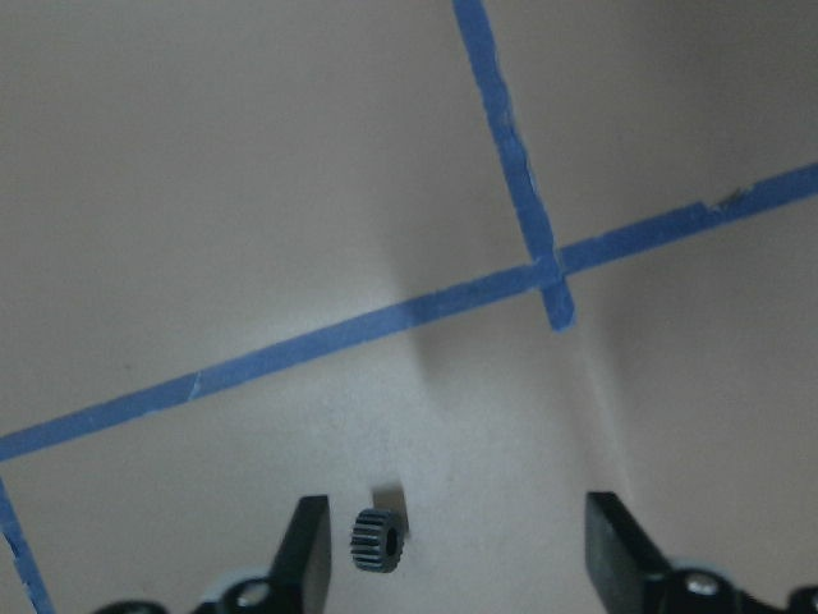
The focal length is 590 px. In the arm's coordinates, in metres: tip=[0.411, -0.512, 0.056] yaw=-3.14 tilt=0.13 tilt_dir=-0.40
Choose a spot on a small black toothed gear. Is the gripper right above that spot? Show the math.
Small black toothed gear: pixel (378, 530)
Spot straight below the gripper: (464, 452)
Error right in the image ≈ -0.030 m
Error up in the image ≈ -0.024 m
Image right, in the arm's axes = (cos(yaw), sin(yaw)) = (cos(-3.14), sin(-3.14)) = (-1.000, -0.002)
Image up, in the arm's axes = (-sin(yaw), cos(yaw)) = (0.002, -1.000)
Move = error right * image right + error up * image up = -0.030 * (-1.000, -0.002) + (-0.024) * (0.002, -1.000) = (0.030, 0.024) m
Goal = tip + move = (0.411, -0.512) + (0.030, 0.024) = (0.441, -0.488) m
Distance to move = sqrt(0.030^2 + 0.024^2) = 0.038 m
Lined up (within 0.02 m)? 0.038 >= 0.02, so no
